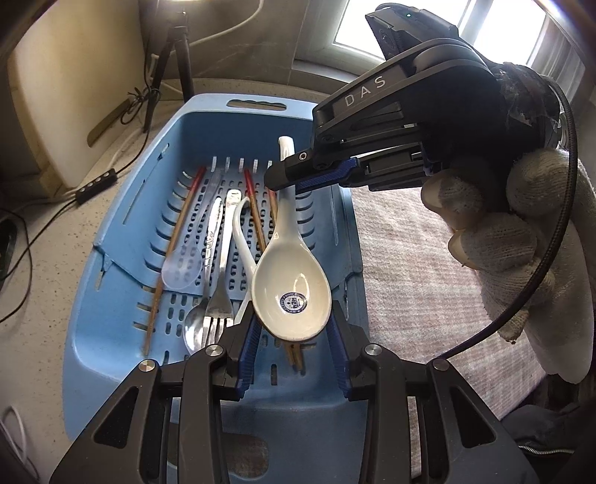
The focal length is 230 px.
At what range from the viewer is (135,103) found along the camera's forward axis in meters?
0.215

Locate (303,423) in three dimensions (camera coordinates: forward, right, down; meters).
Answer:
(0.086, 0.005, 0.084)

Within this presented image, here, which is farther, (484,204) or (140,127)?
(140,127)

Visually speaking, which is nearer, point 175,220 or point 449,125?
point 449,125

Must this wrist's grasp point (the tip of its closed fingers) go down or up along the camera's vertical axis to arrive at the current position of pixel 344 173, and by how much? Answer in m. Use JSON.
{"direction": "up", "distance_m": 0.082}

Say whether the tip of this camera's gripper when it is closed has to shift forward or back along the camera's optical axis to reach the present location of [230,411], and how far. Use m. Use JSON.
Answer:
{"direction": "back", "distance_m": 0.046}

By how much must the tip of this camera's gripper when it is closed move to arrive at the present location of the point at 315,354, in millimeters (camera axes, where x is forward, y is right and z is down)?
(37, 18, 50)

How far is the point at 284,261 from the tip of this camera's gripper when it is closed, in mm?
27

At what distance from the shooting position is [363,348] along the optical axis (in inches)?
3.12

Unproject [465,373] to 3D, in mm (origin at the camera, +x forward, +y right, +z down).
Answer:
(164, 181, 133)

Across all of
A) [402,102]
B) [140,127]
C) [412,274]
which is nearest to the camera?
[402,102]

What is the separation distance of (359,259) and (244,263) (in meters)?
0.097

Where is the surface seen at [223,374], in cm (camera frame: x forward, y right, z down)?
(7.1, -2.5, 4.5)

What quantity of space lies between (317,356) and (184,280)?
13.0cm

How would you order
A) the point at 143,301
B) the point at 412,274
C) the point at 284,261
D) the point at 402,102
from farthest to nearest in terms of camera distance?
the point at 412,274 > the point at 143,301 > the point at 284,261 > the point at 402,102

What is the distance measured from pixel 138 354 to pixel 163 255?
0.097m

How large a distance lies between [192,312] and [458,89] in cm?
21.7

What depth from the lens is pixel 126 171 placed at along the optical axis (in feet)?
0.792

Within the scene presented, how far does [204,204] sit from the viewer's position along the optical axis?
0.760ft

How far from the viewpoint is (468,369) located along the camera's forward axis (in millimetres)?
167

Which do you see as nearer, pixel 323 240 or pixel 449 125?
pixel 449 125

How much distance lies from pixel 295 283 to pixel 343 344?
4.9 centimetres

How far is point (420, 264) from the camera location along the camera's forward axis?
0.734ft

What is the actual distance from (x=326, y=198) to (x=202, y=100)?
20.3cm

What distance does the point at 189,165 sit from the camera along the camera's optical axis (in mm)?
245

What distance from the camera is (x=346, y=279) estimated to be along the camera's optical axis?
0.454ft

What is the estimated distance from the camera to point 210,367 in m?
0.069
